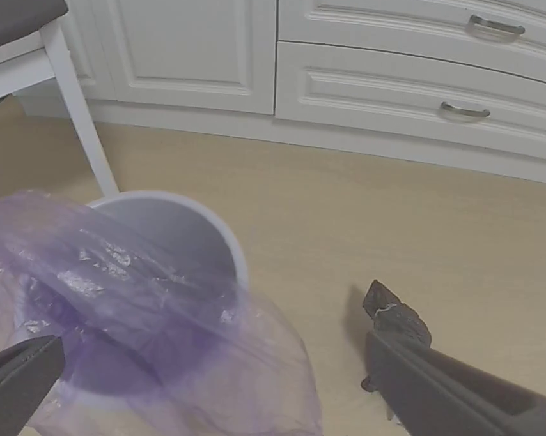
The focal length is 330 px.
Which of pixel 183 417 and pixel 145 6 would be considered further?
pixel 145 6

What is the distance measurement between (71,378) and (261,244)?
1.379 ft

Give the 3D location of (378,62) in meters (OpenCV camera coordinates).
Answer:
(0.209, -0.285, 0.583)

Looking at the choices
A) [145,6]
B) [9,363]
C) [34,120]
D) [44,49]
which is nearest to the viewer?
[9,363]

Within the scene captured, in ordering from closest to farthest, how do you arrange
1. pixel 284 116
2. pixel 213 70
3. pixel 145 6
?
1. pixel 145 6
2. pixel 213 70
3. pixel 284 116

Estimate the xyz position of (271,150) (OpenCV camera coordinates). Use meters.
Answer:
(-0.001, -0.159, 0.778)

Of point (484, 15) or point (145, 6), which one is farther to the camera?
point (145, 6)

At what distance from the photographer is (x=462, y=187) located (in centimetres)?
72.8

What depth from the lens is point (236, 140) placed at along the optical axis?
796mm

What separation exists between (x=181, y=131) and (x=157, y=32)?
10.78 inches

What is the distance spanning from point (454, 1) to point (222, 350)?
62.2 cm

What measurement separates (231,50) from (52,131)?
0.588 metres

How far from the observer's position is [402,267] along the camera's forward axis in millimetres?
595

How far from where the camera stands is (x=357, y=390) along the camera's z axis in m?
0.462

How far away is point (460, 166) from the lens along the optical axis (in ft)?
2.478

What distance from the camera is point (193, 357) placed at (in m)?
0.240

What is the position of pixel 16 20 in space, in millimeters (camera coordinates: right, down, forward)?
(-261, -203, 239)

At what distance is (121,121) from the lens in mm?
809

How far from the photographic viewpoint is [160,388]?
0.741 ft

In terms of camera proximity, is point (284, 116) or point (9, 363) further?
point (284, 116)

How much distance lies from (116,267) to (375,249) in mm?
480

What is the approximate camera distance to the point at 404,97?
0.632 m

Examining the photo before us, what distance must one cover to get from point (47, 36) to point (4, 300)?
293 mm
